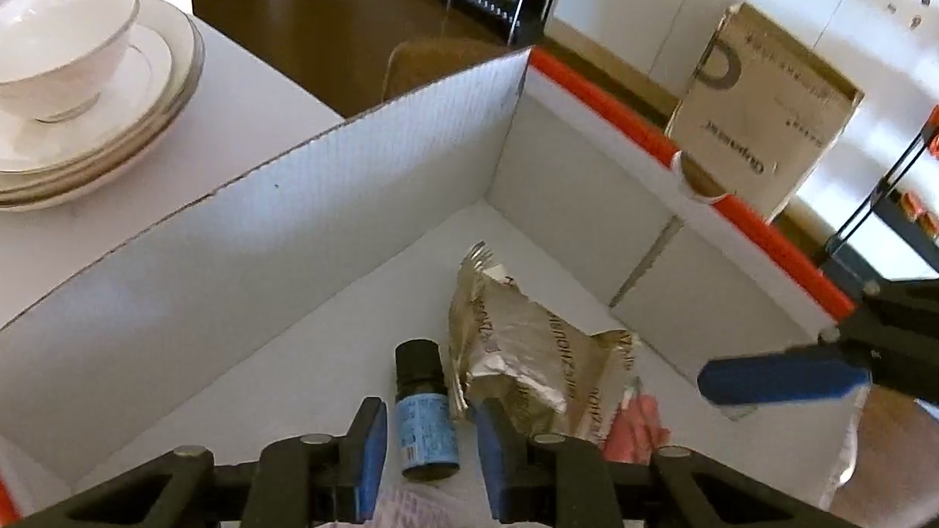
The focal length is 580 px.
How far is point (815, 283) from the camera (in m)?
0.208
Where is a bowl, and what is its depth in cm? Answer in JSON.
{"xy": [40, 56], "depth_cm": 25.9}
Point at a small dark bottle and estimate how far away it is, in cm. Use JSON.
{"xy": [423, 419], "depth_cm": 23.1}
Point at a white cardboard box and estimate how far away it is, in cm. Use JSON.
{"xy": [244, 322], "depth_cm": 23.8}
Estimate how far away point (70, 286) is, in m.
0.149
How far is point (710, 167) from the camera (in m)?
1.558
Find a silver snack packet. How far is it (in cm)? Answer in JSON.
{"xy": [555, 378], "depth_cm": 23.2}
